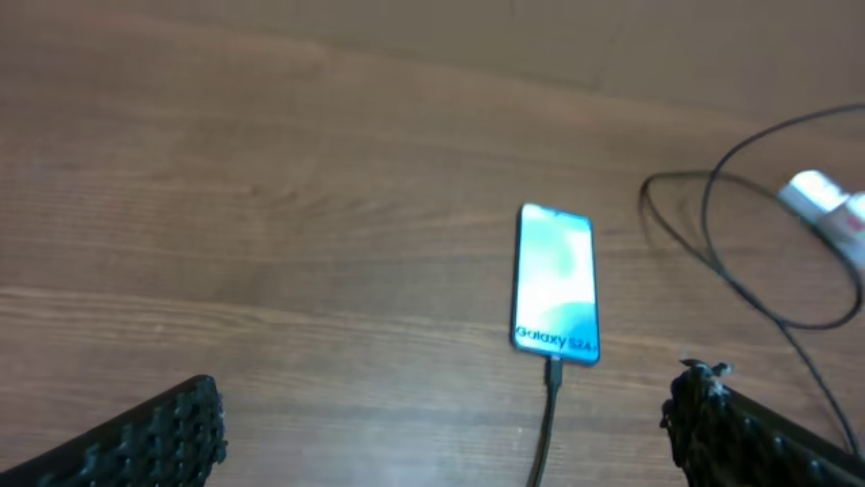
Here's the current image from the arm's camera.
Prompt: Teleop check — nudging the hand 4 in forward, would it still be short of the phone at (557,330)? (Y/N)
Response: Y.

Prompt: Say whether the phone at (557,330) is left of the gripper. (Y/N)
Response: N.

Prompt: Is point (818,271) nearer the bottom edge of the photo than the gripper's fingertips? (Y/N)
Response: N.

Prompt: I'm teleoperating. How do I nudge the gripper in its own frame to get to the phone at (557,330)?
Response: 4.1 in to the right, 6.1 in down and 9.0 in forward.

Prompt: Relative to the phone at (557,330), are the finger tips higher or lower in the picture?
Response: Lower.

